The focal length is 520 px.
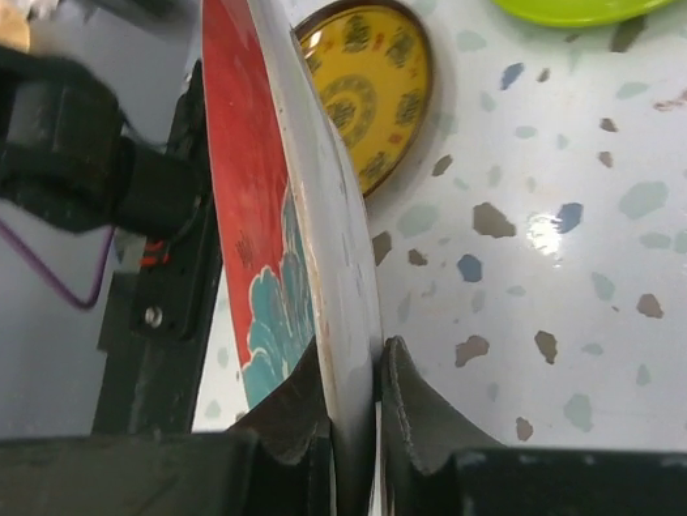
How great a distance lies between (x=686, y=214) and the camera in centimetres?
20.4

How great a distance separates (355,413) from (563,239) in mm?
172

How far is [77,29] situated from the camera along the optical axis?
2.063 ft

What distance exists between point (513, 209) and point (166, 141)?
30.9 centimetres

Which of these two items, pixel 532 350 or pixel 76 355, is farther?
pixel 76 355

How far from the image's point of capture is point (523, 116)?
260 millimetres

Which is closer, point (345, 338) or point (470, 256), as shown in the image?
point (345, 338)

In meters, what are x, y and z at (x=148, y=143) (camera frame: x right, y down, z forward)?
(-0.172, -0.101, 0.464)

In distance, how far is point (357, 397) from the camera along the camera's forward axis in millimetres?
98

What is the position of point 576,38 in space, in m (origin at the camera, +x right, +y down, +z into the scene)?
(0.116, -0.109, 0.254)

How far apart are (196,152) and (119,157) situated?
0.07 m

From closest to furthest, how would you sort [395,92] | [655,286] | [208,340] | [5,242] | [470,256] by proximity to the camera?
[655,286], [470,256], [395,92], [208,340], [5,242]

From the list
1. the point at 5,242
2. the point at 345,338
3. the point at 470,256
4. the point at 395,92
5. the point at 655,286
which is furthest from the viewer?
the point at 5,242

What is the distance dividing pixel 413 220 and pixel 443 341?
0.230 feet

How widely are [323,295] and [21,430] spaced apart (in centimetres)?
50.4

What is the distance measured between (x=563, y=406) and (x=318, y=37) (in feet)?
0.92

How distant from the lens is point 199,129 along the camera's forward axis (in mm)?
409

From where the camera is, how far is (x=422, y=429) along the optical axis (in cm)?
7.9

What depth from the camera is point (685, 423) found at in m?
0.19

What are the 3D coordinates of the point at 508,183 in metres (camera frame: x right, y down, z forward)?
(0.083, -0.037, 0.255)

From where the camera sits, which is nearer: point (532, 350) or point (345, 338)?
point (345, 338)

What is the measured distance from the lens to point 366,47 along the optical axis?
33.2cm

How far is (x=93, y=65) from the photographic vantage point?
0.58m
